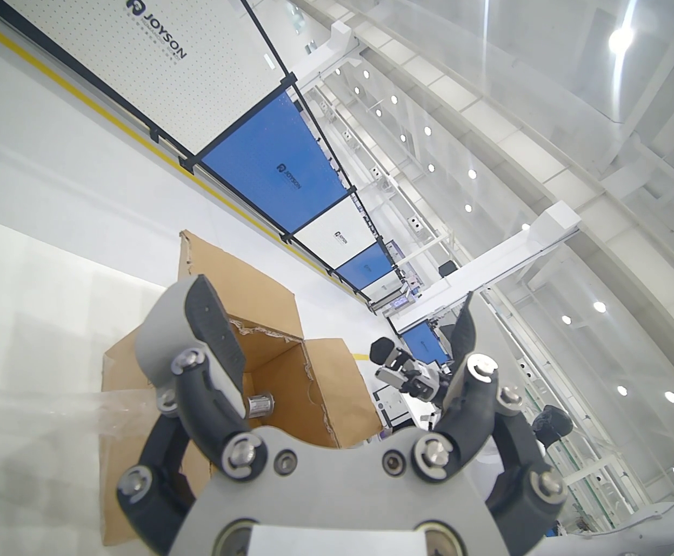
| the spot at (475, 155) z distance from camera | 8.17 metres |
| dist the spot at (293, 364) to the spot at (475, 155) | 9.80 metres |
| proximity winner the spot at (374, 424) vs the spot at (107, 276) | the spot at (107, 276) |
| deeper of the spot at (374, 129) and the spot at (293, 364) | the spot at (374, 129) |
